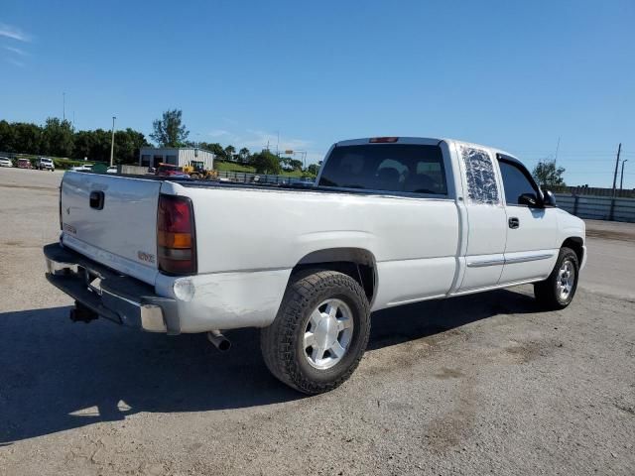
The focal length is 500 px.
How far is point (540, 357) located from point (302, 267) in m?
2.57

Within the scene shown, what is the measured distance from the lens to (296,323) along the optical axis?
325cm

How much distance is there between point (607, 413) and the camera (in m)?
3.51

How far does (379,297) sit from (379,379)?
628 mm

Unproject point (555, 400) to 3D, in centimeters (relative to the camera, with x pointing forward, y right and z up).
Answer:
(366, 175, -120)

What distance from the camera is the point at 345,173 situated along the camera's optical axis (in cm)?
541

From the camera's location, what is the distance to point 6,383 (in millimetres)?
3424

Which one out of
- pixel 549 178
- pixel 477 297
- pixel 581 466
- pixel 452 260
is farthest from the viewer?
pixel 549 178

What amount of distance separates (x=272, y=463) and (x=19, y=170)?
194ft

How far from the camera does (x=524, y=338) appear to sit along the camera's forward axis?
202 inches

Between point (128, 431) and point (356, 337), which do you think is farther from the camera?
point (356, 337)

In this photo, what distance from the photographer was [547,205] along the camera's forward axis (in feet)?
18.4

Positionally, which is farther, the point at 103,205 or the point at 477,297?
the point at 477,297

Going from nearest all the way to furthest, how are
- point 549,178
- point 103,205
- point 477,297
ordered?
point 103,205 < point 477,297 < point 549,178

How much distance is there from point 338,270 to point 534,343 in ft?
8.01

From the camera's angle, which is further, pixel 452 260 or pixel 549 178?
pixel 549 178

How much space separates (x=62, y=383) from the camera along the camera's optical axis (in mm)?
3490

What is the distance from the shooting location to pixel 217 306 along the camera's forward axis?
2.91 metres

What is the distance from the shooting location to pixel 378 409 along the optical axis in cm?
336

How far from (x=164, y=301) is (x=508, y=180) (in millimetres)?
3977

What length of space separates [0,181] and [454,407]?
2870 cm

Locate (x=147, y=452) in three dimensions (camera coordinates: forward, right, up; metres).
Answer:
(2.72, -0.93, -1.18)

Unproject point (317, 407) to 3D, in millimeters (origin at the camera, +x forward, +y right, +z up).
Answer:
(3354, 3, -1143)
